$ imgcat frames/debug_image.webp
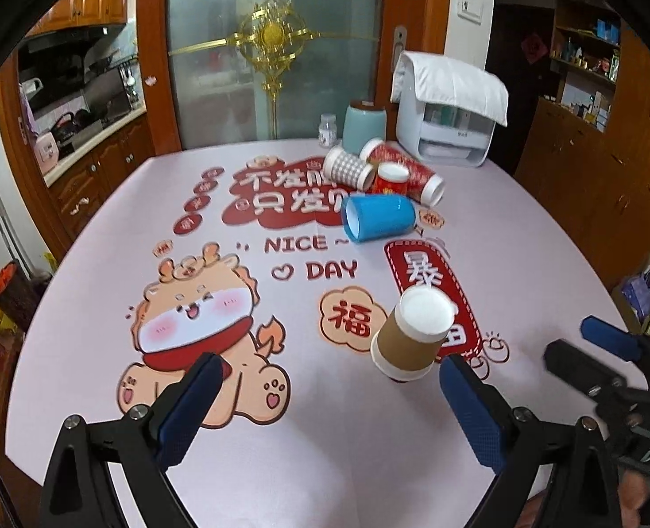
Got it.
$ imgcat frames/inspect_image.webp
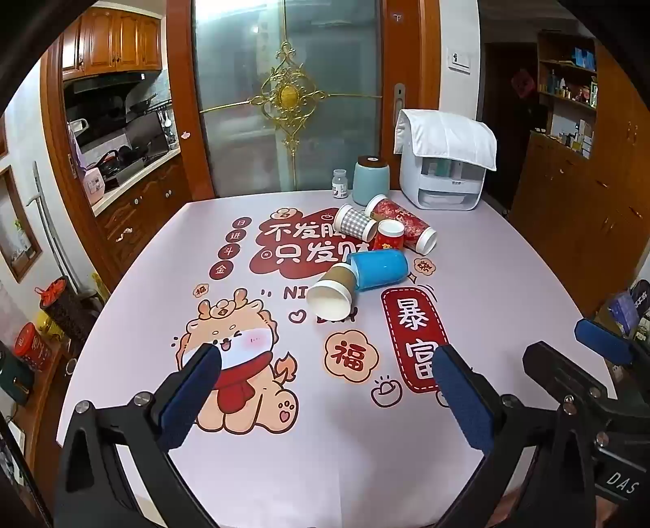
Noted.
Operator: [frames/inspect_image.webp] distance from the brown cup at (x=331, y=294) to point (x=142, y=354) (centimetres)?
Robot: approximately 36.5 cm
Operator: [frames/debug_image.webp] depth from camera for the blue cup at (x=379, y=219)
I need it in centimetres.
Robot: approximately 38.9 cm
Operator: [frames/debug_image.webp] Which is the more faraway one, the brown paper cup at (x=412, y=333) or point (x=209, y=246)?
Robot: point (x=209, y=246)
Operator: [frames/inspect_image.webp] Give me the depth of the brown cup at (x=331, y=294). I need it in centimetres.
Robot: approximately 39.6 cm
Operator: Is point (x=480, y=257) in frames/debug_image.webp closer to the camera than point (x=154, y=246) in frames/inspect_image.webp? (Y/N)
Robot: Y
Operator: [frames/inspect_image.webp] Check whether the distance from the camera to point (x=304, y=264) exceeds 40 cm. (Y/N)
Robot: Y
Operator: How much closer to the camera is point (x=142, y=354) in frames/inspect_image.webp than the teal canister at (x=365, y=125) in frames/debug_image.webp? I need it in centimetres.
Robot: 25.3 cm
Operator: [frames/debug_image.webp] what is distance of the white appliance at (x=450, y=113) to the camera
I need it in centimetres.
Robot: approximately 59.0 cm
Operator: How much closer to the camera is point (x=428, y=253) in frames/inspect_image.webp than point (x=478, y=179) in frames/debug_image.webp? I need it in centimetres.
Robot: 9.4 cm
